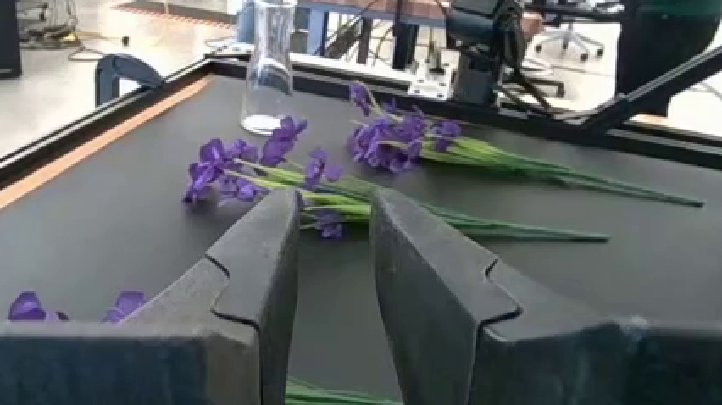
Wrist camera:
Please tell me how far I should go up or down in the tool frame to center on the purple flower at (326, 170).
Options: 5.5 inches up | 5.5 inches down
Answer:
5.5 inches down
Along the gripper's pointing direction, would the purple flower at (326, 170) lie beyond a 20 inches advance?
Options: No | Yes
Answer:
No
